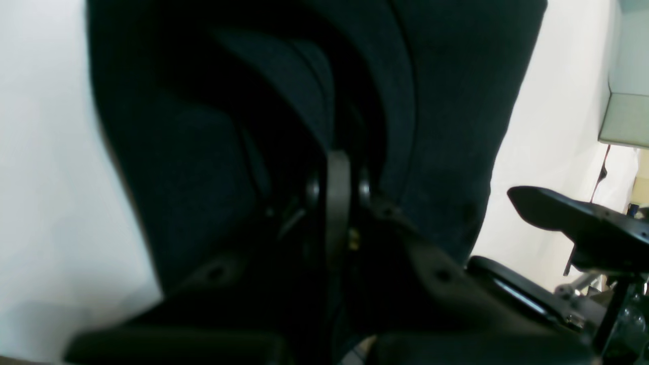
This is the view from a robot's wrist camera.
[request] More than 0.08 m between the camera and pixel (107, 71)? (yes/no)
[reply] yes
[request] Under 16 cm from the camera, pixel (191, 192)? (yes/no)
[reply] yes
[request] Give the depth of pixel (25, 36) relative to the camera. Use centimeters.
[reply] approximately 9.6 cm
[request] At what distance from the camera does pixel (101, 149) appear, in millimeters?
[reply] approximately 112 mm
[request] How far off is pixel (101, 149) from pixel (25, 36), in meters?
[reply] approximately 0.044 m
